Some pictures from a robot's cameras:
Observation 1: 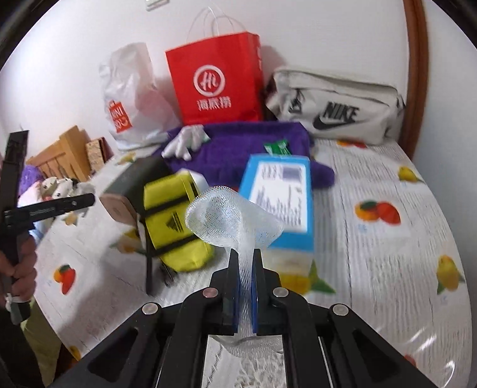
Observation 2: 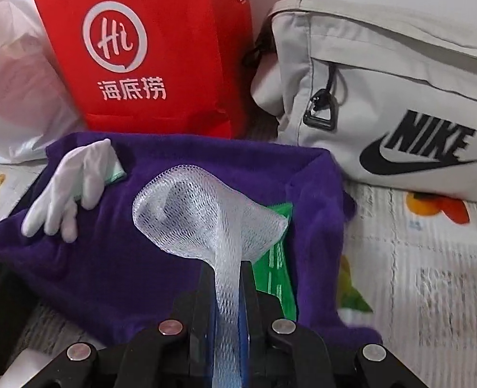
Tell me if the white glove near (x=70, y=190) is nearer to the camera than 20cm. No.
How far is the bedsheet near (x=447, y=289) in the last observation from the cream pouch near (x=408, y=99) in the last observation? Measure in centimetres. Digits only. 17.4
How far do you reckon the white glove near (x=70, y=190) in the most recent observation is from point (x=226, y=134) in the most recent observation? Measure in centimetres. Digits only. 18.1
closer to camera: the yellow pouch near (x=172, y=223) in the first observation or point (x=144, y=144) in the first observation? yellow pouch near (x=172, y=223) in the first observation
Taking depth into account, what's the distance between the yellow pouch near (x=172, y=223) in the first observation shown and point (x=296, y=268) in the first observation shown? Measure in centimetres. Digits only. 14.7
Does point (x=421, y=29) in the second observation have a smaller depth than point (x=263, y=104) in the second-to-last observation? Yes.
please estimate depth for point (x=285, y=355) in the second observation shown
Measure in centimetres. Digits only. 6.7
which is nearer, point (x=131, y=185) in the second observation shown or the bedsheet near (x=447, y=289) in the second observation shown bedsheet near (x=447, y=289) in the second observation shown
